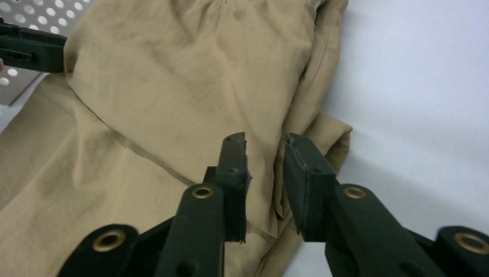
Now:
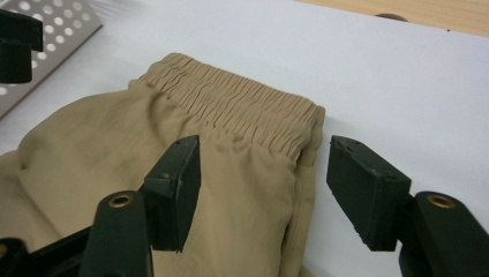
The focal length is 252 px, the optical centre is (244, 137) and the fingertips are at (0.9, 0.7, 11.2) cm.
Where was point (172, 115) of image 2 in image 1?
[194, 5]
